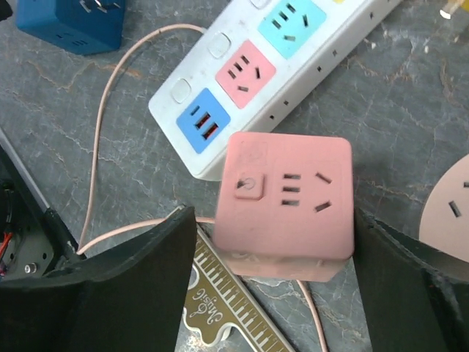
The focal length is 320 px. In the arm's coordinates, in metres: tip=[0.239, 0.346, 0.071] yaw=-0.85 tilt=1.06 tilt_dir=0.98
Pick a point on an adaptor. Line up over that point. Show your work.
Adaptor: pixel (283, 234)
Spot straight below the gripper: (272, 212)
Offset right in the picture ≈ 0.011 m
Offset up in the picture ≈ -0.008 m
Picture right, in the arm's axes = (cos(yaw), sin(yaw)) = (cos(-0.85), sin(-0.85)) = (0.660, -0.751)
Picture up, in the arm's axes = (-sin(yaw), cos(yaw)) = (0.751, 0.660)
Move = offset right × picture right + offset up × picture up = 0.011 × (0.660, -0.751) + (-0.008) × (0.751, 0.660) = (0.001, -0.014) m
New position = tip + move = (0.239, 0.346) + (0.001, -0.014) = (0.240, 0.332) m
Length of the move = √(0.001² + (-0.014)²) = 0.014 m
Already lined up (within 0.02 m)? 0.014 < 0.02, so yes
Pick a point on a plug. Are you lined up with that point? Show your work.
Plug: pixel (246, 72)
Spot straight below the gripper: (272, 212)
Offset right in the picture ≈ -0.033 m
Offset up in the picture ≈ 0.089 m
Picture right, in the arm's axes = (cos(yaw), sin(yaw)) = (cos(-0.85), sin(-0.85)) = (0.660, -0.751)
Picture up, in the arm's axes = (-sin(yaw), cos(yaw)) = (0.751, 0.660)
Move = offset right × picture right + offset up × picture up = -0.033 × (0.660, -0.751) + 0.089 × (0.751, 0.660) = (0.045, 0.084) m
New position = tip + move = (0.239, 0.346) + (0.045, 0.084) = (0.284, 0.430) m
Length of the move = √(0.045² + 0.084²) = 0.095 m
Lined up (within 0.02 m)? 0.095 ≥ 0.02, so no
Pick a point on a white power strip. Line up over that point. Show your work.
White power strip: pixel (274, 44)
Spot straight below the gripper: (272, 212)
Offset right in the picture ≈ -0.013 m
Offset up in the picture ≈ 0.103 m
Picture right, in the arm's axes = (cos(yaw), sin(yaw)) = (cos(-0.85), sin(-0.85)) = (0.660, -0.751)
Picture up, in the arm's axes = (-sin(yaw), cos(yaw)) = (0.751, 0.660)
Move = offset right × picture right + offset up × picture up = -0.013 × (0.660, -0.751) + 0.103 × (0.751, 0.660) = (0.069, 0.078) m
New position = tip + move = (0.239, 0.346) + (0.069, 0.078) = (0.308, 0.424) m
Length of the move = √(0.069² + 0.078²) = 0.104 m
Already lined up (within 0.02 m)? 0.104 ≥ 0.02, so no
